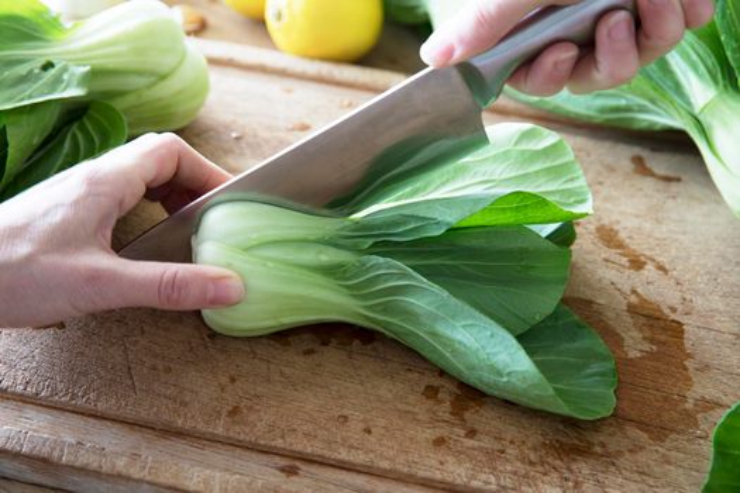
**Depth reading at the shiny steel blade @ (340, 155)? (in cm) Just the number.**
63.6

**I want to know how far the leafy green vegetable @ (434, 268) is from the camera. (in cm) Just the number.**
64.4

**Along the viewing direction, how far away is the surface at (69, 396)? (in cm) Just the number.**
62.2

